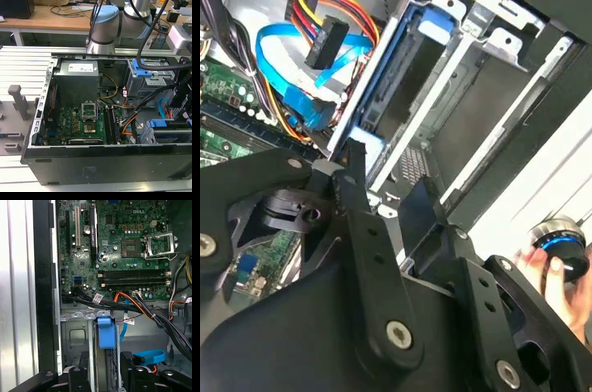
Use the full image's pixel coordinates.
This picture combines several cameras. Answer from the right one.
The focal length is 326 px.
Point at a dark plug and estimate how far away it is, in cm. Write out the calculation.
Pixel: (327, 37)
Edge pixels: (315, 69), (339, 19)
Apparent size = √((339 − 315)² + (69 − 19)²) = 55 px
True size ≈ 2.5 cm
Distance = focal length × true size / apparent size = 326 × 2.5 / 55 = 14.8 cm
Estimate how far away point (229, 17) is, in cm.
23.7
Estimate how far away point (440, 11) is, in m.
0.167
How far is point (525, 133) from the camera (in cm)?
17.6
